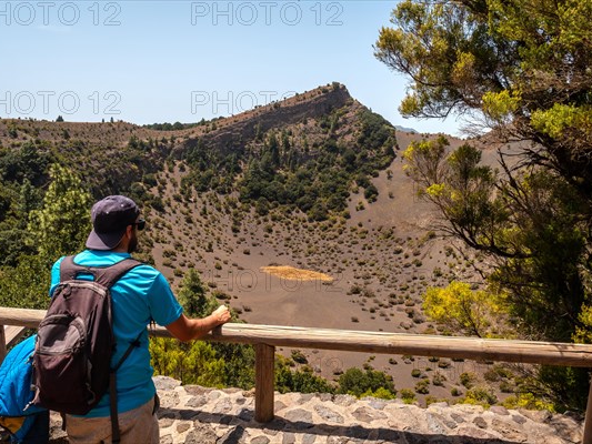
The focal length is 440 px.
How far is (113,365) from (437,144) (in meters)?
8.08

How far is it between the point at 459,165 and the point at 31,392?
7.71m

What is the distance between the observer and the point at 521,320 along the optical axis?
7.65m

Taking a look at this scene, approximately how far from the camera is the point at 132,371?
2.12 metres

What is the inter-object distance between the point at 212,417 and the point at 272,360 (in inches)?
34.4

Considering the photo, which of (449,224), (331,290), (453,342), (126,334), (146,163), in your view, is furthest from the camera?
(146,163)

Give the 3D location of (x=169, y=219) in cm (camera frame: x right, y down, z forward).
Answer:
(-1953, -42, 6743)

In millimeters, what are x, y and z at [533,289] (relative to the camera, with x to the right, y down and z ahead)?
(4095, 1158, 7471)

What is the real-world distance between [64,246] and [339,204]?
59.4m

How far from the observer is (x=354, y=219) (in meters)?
75.2

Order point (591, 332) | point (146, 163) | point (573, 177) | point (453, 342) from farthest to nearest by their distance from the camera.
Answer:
point (146, 163) → point (573, 177) → point (591, 332) → point (453, 342)

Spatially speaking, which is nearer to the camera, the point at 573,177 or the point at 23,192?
the point at 573,177

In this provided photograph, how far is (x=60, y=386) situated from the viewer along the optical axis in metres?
1.84

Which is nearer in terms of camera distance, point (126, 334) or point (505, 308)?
point (126, 334)

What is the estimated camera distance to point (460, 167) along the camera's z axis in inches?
325

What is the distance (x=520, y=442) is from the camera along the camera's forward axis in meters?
3.67

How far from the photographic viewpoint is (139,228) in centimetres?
226

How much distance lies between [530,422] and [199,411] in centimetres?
302

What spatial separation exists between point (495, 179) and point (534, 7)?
352 cm

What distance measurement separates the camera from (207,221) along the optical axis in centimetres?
7157

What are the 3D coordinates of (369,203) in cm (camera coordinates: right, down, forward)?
(1314, -327, 7795)

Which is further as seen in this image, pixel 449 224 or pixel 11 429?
pixel 449 224

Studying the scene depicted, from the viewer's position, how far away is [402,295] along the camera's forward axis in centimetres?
4992
